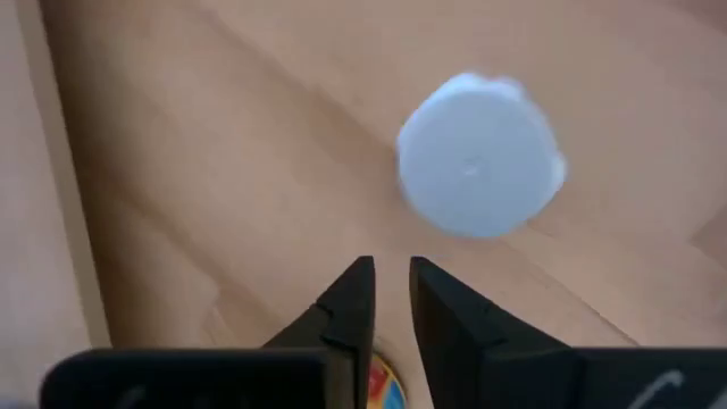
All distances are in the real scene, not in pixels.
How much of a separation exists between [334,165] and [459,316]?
139 millimetres

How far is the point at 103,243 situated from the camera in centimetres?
27.0

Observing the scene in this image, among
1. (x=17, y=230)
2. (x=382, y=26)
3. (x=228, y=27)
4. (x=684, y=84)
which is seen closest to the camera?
(x=684, y=84)

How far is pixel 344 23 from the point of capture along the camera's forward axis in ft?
0.595

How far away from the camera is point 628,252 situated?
0.158 meters

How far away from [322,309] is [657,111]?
15.7cm

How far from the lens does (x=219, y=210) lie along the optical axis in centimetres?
22.8

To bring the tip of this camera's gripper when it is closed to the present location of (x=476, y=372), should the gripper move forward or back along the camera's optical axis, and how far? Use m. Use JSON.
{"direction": "back", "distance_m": 0.048}

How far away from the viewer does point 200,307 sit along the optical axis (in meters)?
0.249

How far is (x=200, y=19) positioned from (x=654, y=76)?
0.224 meters

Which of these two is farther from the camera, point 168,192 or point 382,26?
point 168,192

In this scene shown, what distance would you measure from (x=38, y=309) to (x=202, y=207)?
127 mm

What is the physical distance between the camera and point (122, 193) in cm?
25.5

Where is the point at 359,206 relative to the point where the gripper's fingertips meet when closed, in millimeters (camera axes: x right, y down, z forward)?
(-11, -19, 87)

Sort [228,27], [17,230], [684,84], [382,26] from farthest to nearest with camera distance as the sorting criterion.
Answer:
[17,230], [228,27], [382,26], [684,84]

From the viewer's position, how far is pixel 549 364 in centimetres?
4.2

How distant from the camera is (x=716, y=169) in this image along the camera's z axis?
0.143 metres

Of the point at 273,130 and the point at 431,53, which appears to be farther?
the point at 273,130

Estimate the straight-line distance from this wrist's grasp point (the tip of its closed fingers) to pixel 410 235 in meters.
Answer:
0.082

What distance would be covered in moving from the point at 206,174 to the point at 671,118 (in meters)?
0.234

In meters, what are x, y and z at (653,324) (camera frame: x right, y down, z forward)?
(0.128, 0.051, 0.160)

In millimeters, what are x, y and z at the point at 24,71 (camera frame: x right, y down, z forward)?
(-181, -73, 196)

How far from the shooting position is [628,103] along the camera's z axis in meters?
0.149

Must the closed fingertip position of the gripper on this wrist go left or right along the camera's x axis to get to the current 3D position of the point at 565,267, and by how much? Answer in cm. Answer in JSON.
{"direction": "right", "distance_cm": 8.3}

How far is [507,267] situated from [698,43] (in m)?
0.114

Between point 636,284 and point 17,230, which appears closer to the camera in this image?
point 636,284

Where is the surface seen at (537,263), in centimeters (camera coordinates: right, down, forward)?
(8.2, 2.6, 17.1)
